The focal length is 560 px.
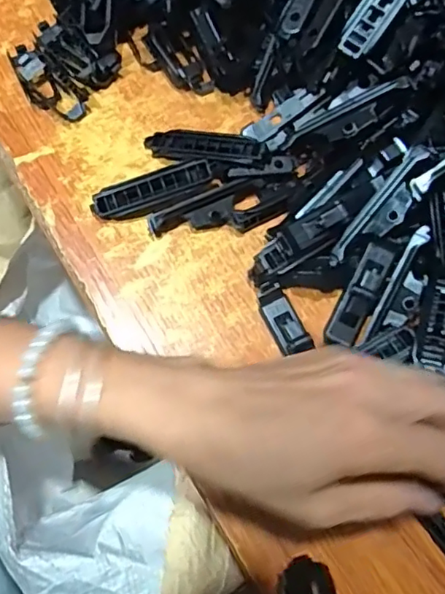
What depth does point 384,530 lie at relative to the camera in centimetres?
32.0

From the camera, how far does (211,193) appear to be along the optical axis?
0.34 metres

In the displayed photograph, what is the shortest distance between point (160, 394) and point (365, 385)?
0.09 m

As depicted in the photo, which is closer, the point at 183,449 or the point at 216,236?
the point at 183,449

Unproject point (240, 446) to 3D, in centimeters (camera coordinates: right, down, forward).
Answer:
(0.7, 6.0, 22.7)

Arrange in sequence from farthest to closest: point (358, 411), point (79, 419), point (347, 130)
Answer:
point (347, 130) → point (79, 419) → point (358, 411)

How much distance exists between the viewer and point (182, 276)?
1.140 ft

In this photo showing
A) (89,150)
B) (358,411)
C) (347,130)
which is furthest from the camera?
(89,150)

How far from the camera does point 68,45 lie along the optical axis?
364 millimetres

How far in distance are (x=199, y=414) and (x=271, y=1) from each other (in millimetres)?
272

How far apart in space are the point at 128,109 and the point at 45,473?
29.7 centimetres

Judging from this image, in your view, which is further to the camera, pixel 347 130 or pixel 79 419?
pixel 347 130

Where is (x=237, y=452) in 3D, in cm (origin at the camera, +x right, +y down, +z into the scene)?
(0.6, 6.2, 22.8)

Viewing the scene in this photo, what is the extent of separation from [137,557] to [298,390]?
220 millimetres

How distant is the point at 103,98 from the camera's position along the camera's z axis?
14.61 inches

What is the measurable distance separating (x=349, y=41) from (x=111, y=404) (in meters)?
0.24

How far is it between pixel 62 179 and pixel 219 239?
0.358ft

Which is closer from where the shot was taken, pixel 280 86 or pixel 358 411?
pixel 358 411

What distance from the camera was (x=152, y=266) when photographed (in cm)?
34.6

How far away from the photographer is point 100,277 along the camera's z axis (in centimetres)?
34.1

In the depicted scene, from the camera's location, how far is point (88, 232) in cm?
34.7

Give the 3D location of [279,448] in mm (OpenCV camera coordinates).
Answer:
(21, 58, 221)

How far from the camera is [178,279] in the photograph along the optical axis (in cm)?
34.7
